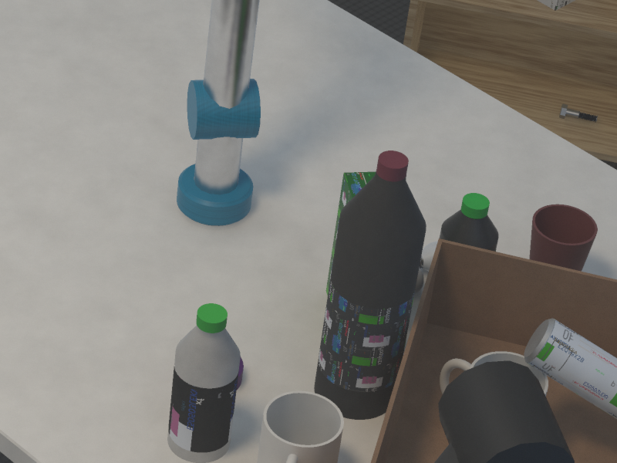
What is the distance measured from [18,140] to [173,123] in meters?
0.20

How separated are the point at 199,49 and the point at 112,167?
0.29 metres

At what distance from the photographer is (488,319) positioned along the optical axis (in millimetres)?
2313

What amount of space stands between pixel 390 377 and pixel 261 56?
67.9 centimetres

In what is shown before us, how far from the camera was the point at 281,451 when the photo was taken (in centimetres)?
205.3

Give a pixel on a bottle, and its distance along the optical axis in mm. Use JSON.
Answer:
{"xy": [371, 292], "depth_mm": 2097}

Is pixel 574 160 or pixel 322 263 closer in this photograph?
pixel 322 263

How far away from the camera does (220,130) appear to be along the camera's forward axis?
92.91 inches

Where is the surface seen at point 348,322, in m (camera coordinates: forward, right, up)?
(2.129, 0.041, -0.093)

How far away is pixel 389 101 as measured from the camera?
105.43 inches

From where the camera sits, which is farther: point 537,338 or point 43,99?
point 43,99

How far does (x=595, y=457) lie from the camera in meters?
2.19

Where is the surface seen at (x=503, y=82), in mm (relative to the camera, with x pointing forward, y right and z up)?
(4184, 391, 300)

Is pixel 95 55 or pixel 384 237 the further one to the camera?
pixel 95 55

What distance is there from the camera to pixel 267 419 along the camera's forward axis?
2.09m

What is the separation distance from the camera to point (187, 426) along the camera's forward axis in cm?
210.1

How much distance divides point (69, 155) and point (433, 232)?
44.7 cm

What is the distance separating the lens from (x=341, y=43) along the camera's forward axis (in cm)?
277.2
